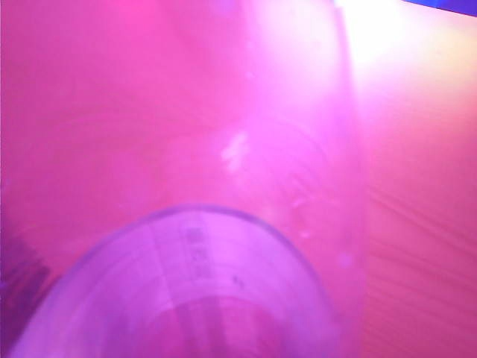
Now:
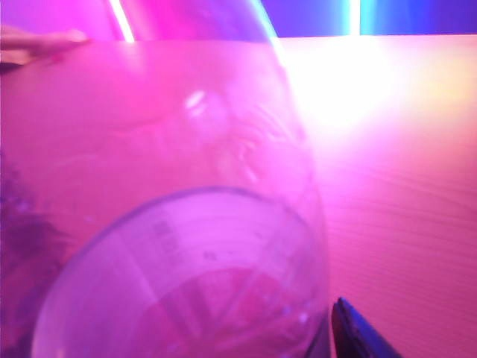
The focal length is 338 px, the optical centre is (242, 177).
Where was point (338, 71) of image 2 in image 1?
[375, 50]
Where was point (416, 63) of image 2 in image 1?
[463, 59]
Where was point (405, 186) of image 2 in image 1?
[439, 238]
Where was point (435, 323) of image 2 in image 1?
out of view
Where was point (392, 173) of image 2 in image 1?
[426, 215]
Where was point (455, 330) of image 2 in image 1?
out of view
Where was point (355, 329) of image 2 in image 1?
on the gripper
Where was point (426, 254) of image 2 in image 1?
[453, 335]
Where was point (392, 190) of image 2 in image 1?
[424, 240]
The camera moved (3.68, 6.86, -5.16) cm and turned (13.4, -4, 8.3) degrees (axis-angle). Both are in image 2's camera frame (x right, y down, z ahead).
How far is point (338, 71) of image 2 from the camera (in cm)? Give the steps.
In image 1: (375, 50)
Lens distortion: small
Corrected for the turn = (375, 50) rotated by (-13.4, 4, -8.3) degrees = (380, 113)
Parallax in x = 380 − 338 = 42 px
Pixels from centre = 380 − 242 = 138 px
Depth = (focal length × move right − pixels from centre × move ahead) / parallax = (338 × 3.68 − 138 × (-5.16)) / 42 = (1243.84 − (-712.08)) / 42 = 1955.92 / 42 = 46.6 cm
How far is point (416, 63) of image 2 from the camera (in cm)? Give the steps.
In image 1: (463, 59)
Lens distortion: small
Corrected for the turn = (463, 59) rotated by (-13.4, 4, -8.3) degrees = (469, 108)
Parallax in x = 469 − 416 = 53 px
Pixels from centre = 469 − 242 = 227 px
Depth = (focal length × move right − pixels from centre × move ahead) / parallax = (338 × 3.68 − 227 × (-5.16)) / 53 = (1243.84 − (-1171.32)) / 53 = 2415.16 / 53 = 45.6 cm
